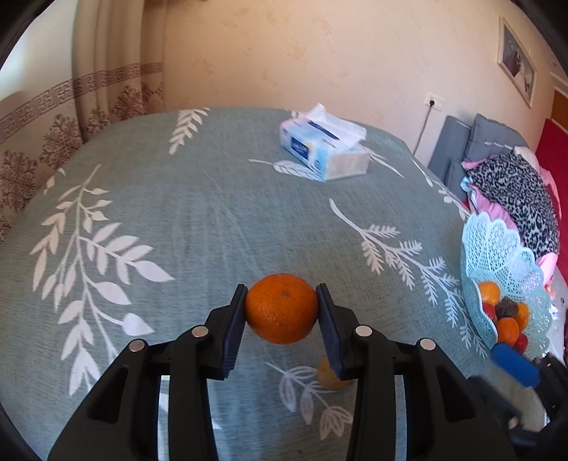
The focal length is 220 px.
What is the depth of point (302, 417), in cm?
10.4
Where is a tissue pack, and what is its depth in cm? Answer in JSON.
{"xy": [324, 141], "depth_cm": 27.6}
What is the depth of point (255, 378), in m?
0.121
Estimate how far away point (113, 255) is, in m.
0.163
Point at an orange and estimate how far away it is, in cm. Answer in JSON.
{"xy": [280, 304], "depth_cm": 9.8}
